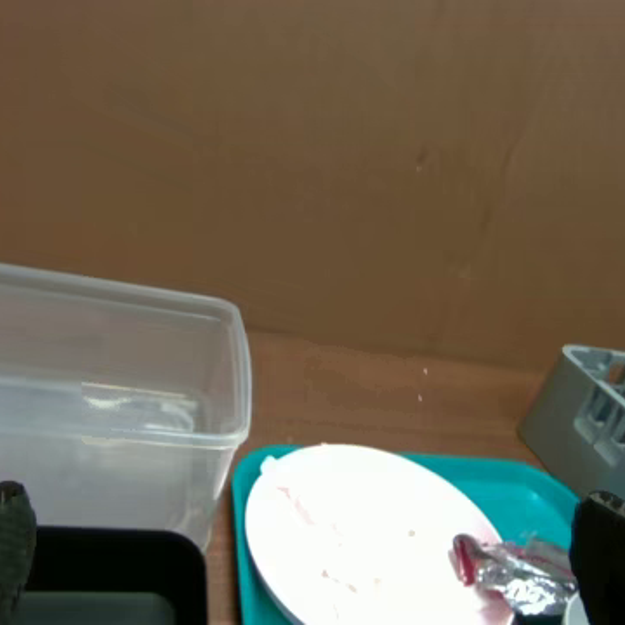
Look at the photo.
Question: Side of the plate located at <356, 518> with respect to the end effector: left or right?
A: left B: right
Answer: B

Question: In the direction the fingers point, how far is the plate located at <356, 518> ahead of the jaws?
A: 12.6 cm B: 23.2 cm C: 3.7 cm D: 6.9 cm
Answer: B

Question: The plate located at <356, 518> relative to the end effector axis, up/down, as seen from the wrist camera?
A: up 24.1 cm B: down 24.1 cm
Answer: B

